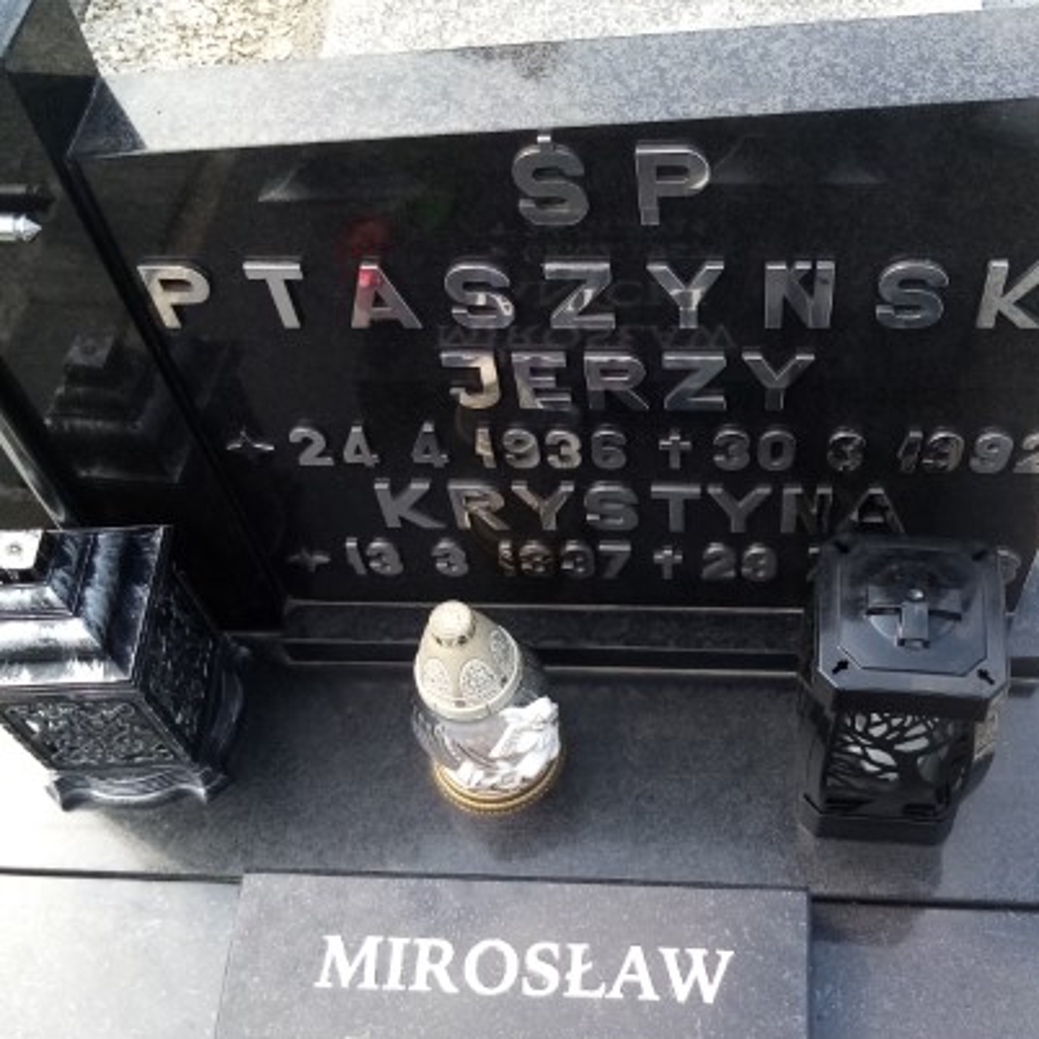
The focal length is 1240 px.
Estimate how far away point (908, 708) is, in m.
0.795
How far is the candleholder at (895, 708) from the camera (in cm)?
85.2
